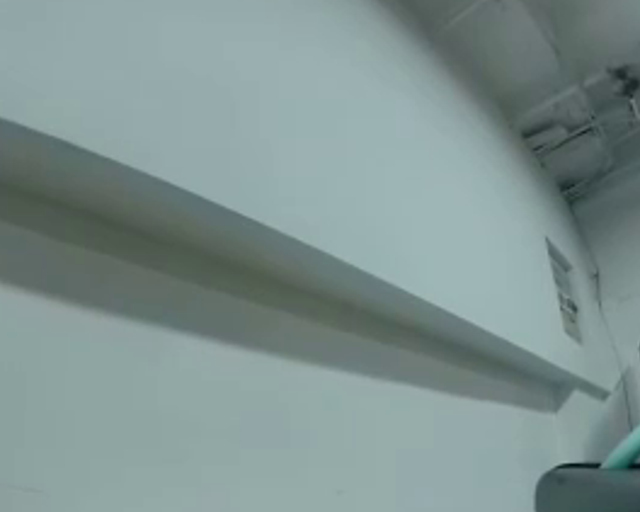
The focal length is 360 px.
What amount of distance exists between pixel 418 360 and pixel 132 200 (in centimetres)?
73.9

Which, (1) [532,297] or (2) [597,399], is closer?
(1) [532,297]

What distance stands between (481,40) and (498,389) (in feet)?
5.457

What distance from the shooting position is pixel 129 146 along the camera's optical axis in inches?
19.24

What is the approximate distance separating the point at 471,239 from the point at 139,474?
967 millimetres

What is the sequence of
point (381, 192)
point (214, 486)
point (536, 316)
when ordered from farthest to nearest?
1. point (536, 316)
2. point (381, 192)
3. point (214, 486)

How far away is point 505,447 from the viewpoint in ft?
3.182

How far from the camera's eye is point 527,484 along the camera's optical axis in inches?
37.98

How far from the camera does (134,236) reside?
61.1 centimetres

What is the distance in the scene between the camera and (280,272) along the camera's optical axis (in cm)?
73.9

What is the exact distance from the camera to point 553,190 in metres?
1.998

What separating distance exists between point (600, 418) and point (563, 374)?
2.267 feet

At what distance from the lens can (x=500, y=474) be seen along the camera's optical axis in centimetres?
90.7

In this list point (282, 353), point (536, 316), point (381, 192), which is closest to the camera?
point (282, 353)

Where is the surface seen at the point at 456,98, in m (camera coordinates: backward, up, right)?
(-1.352, 0.634, 0.505)

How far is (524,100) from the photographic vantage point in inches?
72.61

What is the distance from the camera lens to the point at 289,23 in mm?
799

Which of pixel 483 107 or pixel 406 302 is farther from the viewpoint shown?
pixel 483 107

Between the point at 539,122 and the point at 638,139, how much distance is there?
769mm

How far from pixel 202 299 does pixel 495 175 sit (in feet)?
3.920

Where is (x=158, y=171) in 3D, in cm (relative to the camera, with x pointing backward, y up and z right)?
(-50.6, 11.9, -21.9)

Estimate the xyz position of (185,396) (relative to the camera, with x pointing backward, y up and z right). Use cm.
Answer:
(-55.3, -21.4, -22.1)

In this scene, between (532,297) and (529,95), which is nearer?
(532,297)
